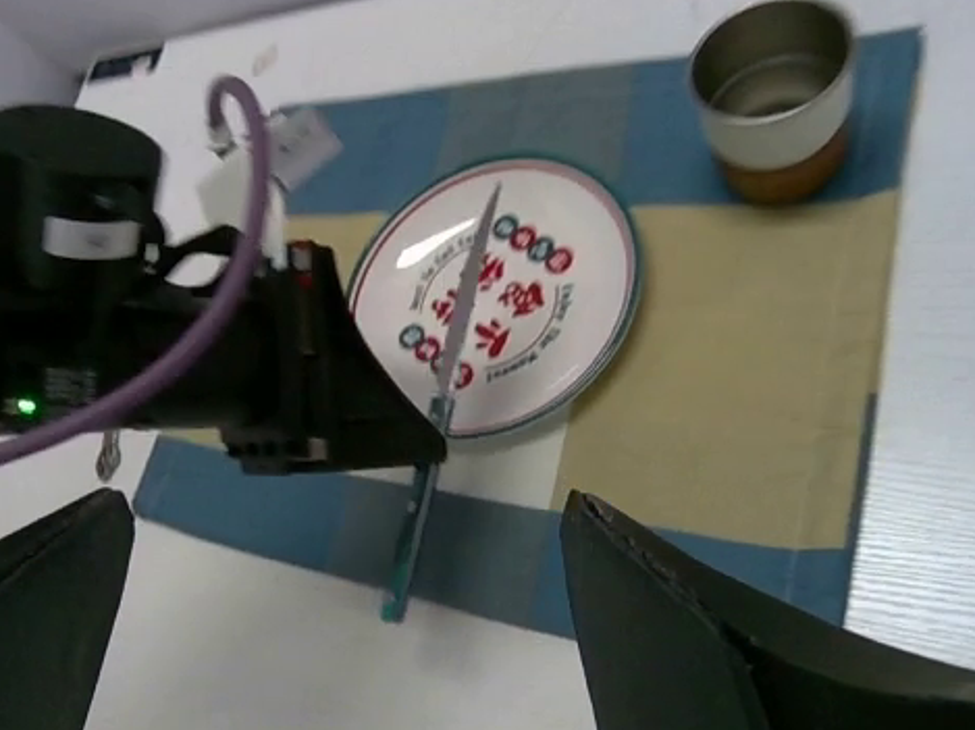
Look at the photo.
how wide the metal cup is in inches? Leave out the unit.
=> 2.9
What's the as-the-crow-flies distance from the placemat at 722,431 to the plate at 560,269 in inches? Leave out the unit.
=> 5.8
distance from the metal cup at 774,67 to the knife at 441,408 in inches? Leave out the unit.
=> 10.2
Which is the far one, the plate or the placemat?
=> plate
